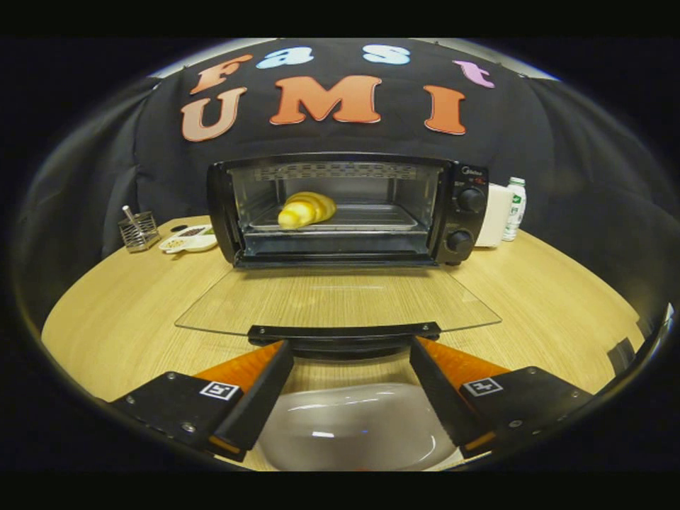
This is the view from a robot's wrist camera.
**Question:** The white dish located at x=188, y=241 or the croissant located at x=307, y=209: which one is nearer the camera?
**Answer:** Pretty sure it's the croissant.

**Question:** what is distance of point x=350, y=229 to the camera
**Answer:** Depth: 33.4cm.

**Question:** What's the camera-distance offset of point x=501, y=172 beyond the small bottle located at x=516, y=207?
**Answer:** By about 28.1cm.

